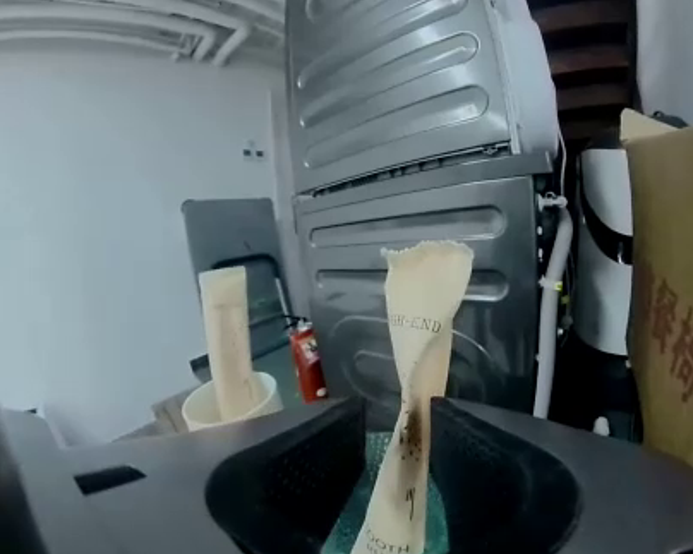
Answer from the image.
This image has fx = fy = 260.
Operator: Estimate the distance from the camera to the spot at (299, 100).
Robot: 527mm.
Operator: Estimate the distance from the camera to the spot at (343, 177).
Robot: 486mm.
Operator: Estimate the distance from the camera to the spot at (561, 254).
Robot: 288mm.
